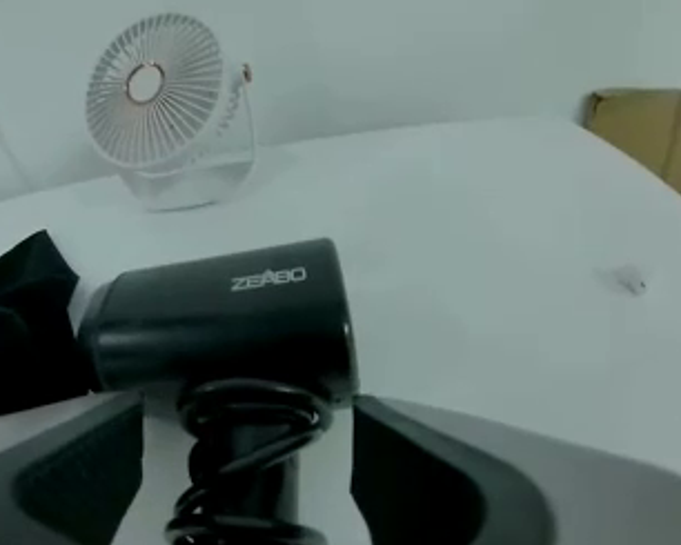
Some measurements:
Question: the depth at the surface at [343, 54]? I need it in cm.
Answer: Roughly 42.7 centimetres

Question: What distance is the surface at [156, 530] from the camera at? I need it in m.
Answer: Roughly 0.120 metres

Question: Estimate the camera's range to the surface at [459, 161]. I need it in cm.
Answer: Roughly 31.9 centimetres

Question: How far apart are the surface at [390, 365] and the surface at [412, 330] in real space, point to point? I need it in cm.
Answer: Roughly 2.6 centimetres

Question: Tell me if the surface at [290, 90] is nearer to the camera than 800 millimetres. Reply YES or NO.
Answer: YES

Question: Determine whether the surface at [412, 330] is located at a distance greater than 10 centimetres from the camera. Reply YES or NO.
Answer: YES

